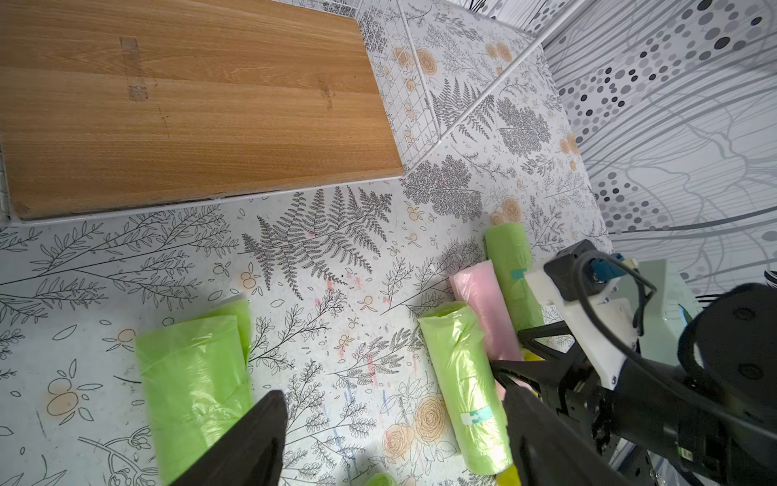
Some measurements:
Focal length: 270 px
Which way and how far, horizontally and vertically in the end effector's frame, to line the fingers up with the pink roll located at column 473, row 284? The in-plane displacement from the gripper axis to the pink roll located at column 473, row 284 amounts to 0.086 m right and 0.080 m down.
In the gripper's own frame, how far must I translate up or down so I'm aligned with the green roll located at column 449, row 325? The gripper's vertical error to the green roll located at column 449, row 325, expressed in its own frame, is 0.092 m down.
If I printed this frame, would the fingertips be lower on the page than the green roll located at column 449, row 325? Yes.
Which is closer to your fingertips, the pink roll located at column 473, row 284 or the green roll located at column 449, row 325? The jaws are nearer to one of the pink roll located at column 473, row 284 and the green roll located at column 449, row 325, namely the green roll.
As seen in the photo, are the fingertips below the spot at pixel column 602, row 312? Yes.
